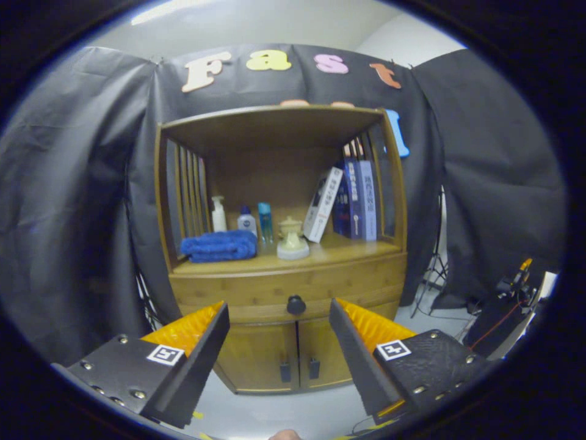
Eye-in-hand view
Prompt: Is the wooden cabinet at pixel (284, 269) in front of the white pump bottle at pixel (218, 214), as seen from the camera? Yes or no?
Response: Yes.

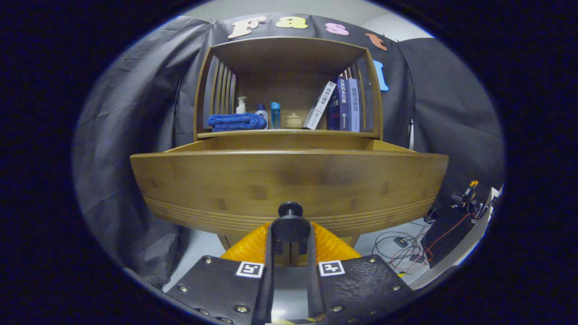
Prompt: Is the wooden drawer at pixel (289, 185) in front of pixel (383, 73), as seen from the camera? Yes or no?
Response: Yes.

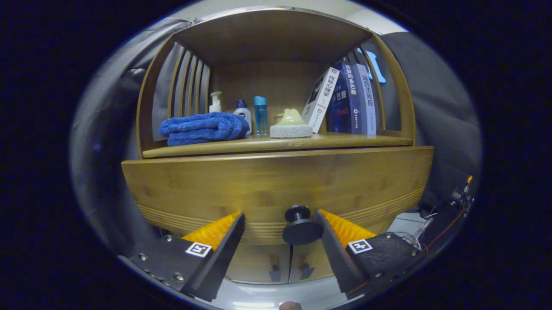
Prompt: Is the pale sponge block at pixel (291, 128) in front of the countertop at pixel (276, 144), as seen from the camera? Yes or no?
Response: No.

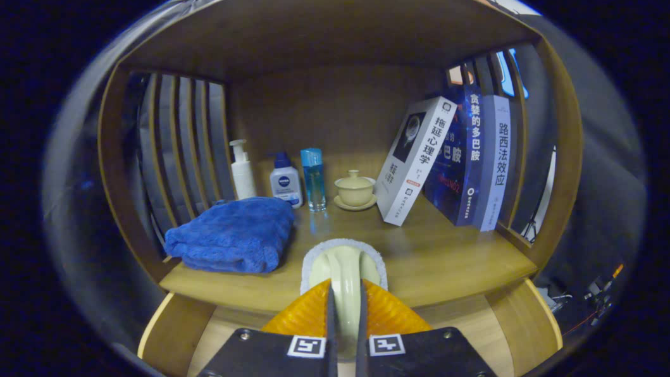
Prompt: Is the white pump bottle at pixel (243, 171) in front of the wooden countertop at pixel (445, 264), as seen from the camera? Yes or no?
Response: No.

